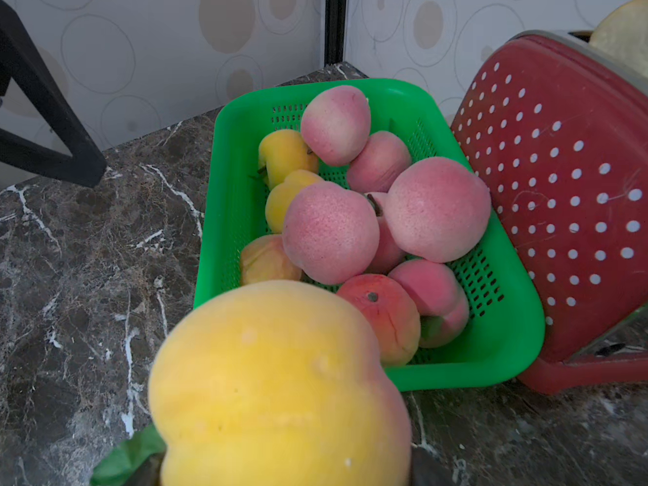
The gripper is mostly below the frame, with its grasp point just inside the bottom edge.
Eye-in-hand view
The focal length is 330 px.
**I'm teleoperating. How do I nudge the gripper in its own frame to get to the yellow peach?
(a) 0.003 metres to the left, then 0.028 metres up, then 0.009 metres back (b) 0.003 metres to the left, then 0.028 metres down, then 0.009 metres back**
(a) 0.003 metres to the left, then 0.028 metres up, then 0.009 metres back

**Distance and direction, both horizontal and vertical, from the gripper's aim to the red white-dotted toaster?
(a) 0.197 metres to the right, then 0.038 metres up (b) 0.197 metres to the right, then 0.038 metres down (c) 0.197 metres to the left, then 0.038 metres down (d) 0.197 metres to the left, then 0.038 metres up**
(a) 0.197 metres to the right, then 0.038 metres up

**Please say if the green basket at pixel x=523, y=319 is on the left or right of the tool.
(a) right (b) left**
(a) right

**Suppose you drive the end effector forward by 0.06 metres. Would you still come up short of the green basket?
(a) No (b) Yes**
(b) Yes

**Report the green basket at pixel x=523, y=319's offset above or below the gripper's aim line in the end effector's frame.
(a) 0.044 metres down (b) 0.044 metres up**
(a) 0.044 metres down

